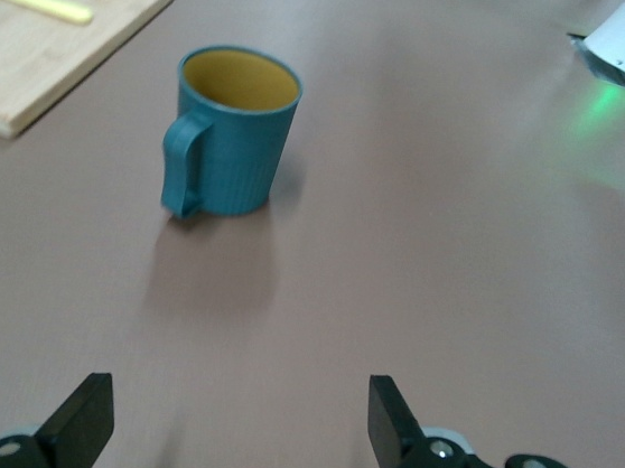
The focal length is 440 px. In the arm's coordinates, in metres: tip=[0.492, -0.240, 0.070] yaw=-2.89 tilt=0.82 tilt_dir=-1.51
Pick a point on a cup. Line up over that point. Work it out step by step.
Cup: at (240, 94)
Going straight down, the gripper lands at: (221, 437)
Error right in the picture: about -0.007 m, after correcting for the viewing angle (in raw pixels, the point is right of the landing spot)
Error up in the picture: about 0.215 m
Picture right, in the arm's axes = (cos(yaw), sin(yaw)) = (cos(-2.89), sin(-2.89)) = (-0.969, -0.249)
Picture up, in the arm's axes = (-sin(yaw), cos(yaw)) = (0.249, -0.969)
Move = error right * picture right + error up * picture up = -0.007 * (-0.969, -0.249) + 0.215 * (0.249, -0.969) = (0.060, -0.207) m
New position = tip + move = (0.492, -0.240) + (0.060, -0.207) = (0.552, -0.447) m
Distance to move = sqrt(0.060^2 + (-0.207)^2) = 0.216 m
Lined up before moving (within 0.02 m)? 0.216 >= 0.02, so no
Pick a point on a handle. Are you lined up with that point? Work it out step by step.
Handle: at (180, 198)
Going straight down, the gripper lands at: (221, 437)
Error right in the picture: about -0.037 m
Error up in the picture: about 0.131 m
Picture right, in the arm's axes = (cos(yaw), sin(yaw)) = (cos(-2.89), sin(-2.89)) = (-0.969, -0.249)
Picture up, in the arm's axes = (-sin(yaw), cos(yaw)) = (0.249, -0.969)
Move = error right * picture right + error up * picture up = -0.037 * (-0.969, -0.249) + 0.131 * (0.249, -0.969) = (0.068, -0.118) m
New position = tip + move = (0.492, -0.240) + (0.068, -0.118) = (0.560, -0.358) m
Distance to move = sqrt(0.068^2 + (-0.118)^2) = 0.136 m
Lined up (within 0.02 m)? 0.136 >= 0.02, so no
